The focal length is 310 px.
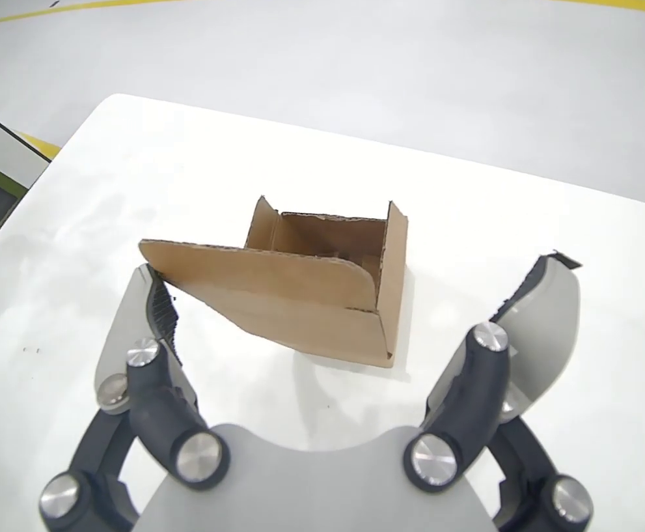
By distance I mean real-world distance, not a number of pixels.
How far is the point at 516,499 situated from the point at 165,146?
45.2cm

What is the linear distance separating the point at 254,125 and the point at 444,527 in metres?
0.389

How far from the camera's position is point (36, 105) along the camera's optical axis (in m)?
1.633

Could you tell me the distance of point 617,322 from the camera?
0.642 feet

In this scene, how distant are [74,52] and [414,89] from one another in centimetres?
210.4

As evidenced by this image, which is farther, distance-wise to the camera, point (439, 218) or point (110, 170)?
point (110, 170)

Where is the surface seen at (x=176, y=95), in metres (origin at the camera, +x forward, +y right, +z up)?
(1.376, -0.683, 0.788)

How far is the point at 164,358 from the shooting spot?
86mm

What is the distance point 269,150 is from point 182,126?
146mm

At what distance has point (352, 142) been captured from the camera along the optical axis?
0.312 metres

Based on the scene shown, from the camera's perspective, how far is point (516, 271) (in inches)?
8.91

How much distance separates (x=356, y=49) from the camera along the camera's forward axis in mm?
1238

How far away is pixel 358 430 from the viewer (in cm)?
22.3

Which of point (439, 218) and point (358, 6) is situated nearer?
point (439, 218)

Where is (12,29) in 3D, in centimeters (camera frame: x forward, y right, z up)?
(221.6, -256.6, 192.3)

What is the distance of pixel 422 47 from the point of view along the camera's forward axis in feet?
3.812

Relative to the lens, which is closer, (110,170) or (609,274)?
(609,274)

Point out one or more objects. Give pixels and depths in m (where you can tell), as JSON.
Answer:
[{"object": "brown carton", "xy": [326, 239]}, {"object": "white table", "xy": [118, 172], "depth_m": 0.393}, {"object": "pale floor", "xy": [379, 62], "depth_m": 1.184}]
